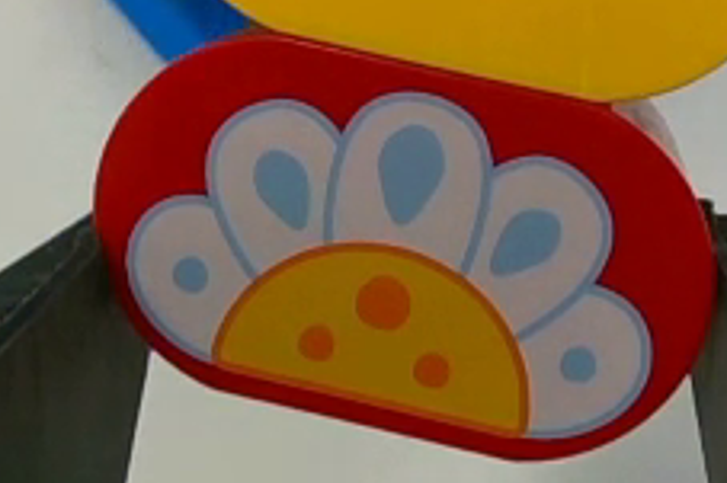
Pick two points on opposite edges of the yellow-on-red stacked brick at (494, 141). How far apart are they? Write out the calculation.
True span ≈ 5.2 cm
Opposite edges: (163, 72), (686, 182)
Apparent span = √((686 − 163)² + (182 − 72)²) = 534 px
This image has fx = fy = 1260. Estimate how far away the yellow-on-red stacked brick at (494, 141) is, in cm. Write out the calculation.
Distance from the camera = focal length × true span ÷ apparent span = 1260 × 5.2 ÷ 534 = 12.3 cm
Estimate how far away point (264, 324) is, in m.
0.127
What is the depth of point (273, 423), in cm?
38.8
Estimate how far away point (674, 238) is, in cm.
12.2
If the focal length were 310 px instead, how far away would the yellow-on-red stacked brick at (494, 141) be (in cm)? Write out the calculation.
Distance from the camera = focal length × true span ÷ apparent span = 310 × 5.2 ÷ 534 = 3.0 cm
